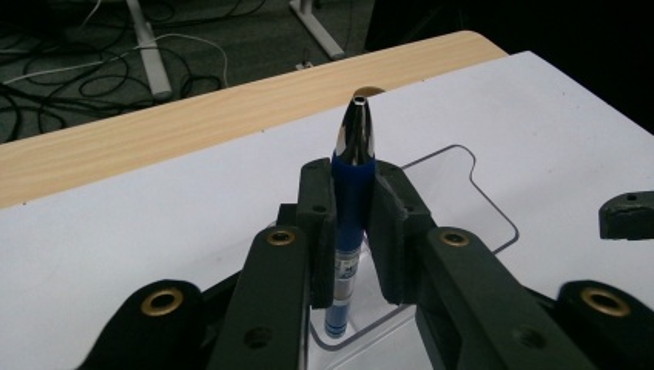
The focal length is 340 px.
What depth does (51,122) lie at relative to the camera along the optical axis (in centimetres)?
116.7

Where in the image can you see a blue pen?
[352, 191]

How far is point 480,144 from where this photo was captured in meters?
0.344

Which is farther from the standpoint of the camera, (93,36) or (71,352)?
(93,36)

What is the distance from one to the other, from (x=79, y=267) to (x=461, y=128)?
36.1cm

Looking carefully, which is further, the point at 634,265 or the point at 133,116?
the point at 133,116

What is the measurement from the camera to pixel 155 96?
1.251m

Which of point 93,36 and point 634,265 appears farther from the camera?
point 93,36

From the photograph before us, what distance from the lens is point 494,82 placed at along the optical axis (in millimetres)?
410

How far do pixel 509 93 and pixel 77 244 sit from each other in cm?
45.8

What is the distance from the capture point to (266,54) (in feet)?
4.993

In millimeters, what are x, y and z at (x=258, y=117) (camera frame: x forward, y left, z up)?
(367, 75, 74)

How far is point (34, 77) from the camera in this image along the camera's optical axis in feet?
4.209

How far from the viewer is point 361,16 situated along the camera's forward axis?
5.923ft

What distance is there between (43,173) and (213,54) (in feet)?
4.382

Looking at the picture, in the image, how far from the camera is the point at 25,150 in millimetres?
314

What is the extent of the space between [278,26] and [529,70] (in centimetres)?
147.9

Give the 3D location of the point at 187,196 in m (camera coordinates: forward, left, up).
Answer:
(0.278, 0.116, -0.009)
